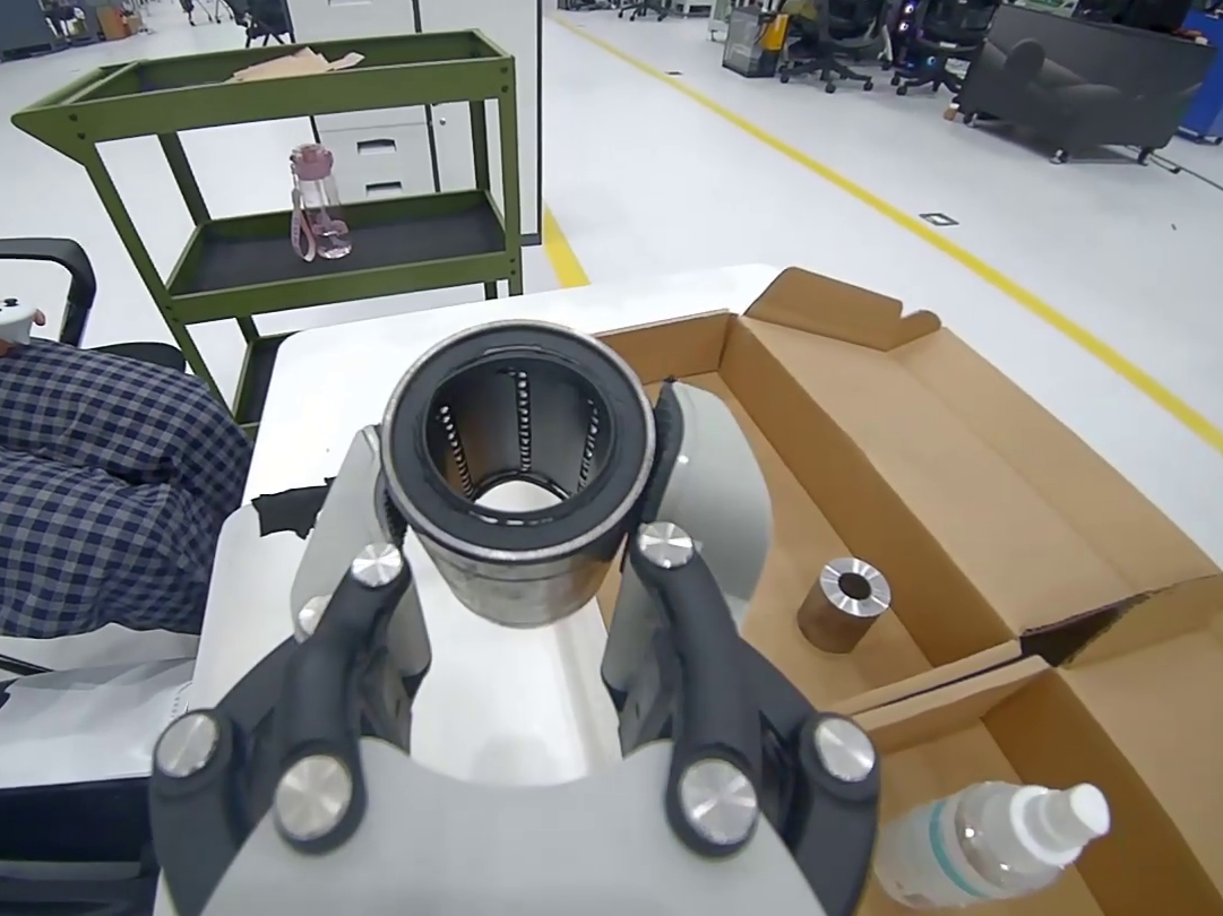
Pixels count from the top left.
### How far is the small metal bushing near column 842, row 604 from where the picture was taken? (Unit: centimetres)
about 29.9 cm

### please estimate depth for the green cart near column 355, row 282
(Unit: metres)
about 0.968 m

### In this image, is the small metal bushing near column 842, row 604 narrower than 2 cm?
no

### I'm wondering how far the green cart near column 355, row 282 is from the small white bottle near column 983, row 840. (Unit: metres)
about 1.019 m

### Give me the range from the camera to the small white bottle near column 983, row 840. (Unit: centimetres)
about 18.1 cm

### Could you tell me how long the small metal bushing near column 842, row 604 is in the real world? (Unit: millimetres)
about 61 mm

